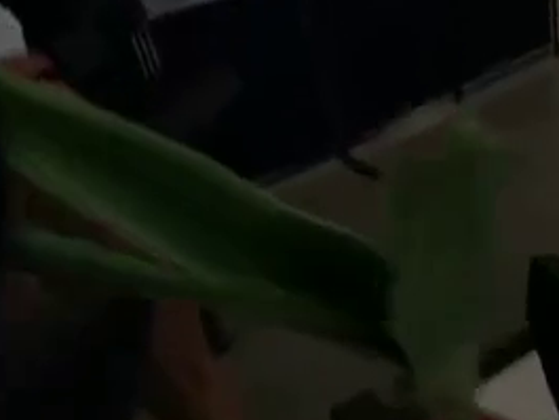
What distance is pixel (152, 104) from the camera at? Report lengths in feet. Answer: approximately 5.8 ft
Please tell me the depth of pixel (201, 74) as seen from the camera. Report lengths in feet. Answer: approximately 6.0 ft
Is pixel (148, 79) out past 16 ft from the camera? (Y/N) Answer: N
How far is pixel (32, 359) away from pixel (534, 102)? Report lengths in feet. Answer: approximately 8.9 ft
Which sits further from the lens, pixel (534, 102) or pixel (32, 359)? Answer: pixel (534, 102)
How much distance separates the camera from pixel (522, 66)? Report lengths in feet. Answer: approximately 9.2 ft
What's the distance from my viewpoint to pixel (507, 81)? Report lengths in feet. Answer: approximately 9.1 ft
need distance pixel (152, 104) to pixel (507, 81)
Report lengths in feet. Answer: approximately 5.3 ft
